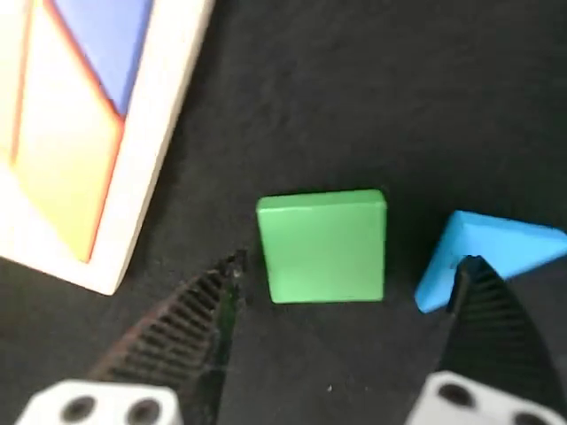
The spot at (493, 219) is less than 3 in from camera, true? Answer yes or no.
no
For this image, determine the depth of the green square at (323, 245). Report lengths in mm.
119 mm
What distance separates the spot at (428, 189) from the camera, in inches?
4.7 in
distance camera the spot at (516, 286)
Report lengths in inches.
5.2 in
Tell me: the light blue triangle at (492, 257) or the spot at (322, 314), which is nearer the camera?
the light blue triangle at (492, 257)
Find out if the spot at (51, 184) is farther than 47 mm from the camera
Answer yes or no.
yes
